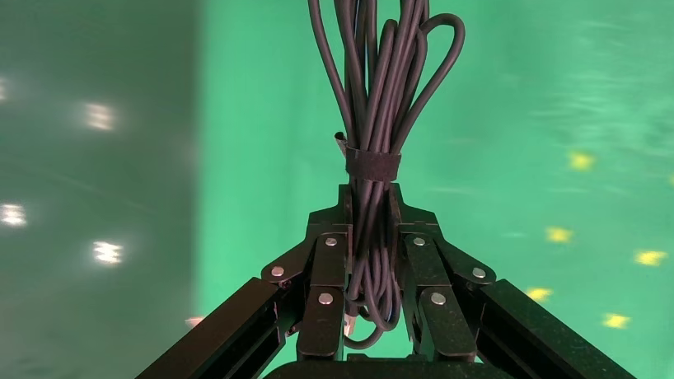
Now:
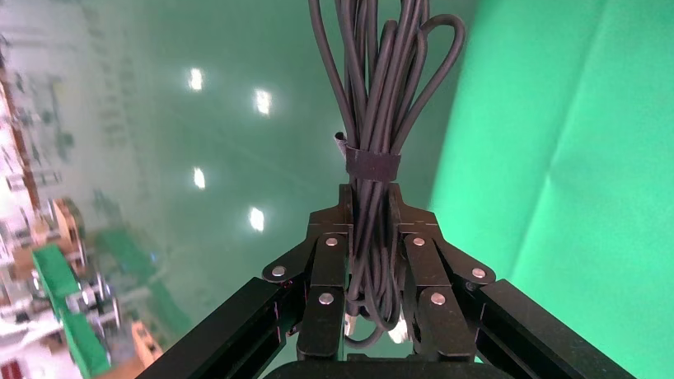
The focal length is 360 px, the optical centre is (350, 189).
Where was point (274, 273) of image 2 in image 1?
on the gripper
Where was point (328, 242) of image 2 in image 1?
on the gripper
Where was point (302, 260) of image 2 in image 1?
on the gripper
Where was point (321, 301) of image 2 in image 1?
on the gripper
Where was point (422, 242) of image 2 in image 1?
on the gripper
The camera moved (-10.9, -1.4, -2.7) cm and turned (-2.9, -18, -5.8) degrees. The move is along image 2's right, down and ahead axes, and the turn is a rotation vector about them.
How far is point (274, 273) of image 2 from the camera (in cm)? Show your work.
Match in image 1: it moves with the camera, so can't triangulate
Depth by eye ≈ 10.8 cm
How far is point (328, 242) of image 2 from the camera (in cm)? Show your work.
Match in image 1: it moves with the camera, so can't triangulate
Depth by eye ≈ 12.3 cm
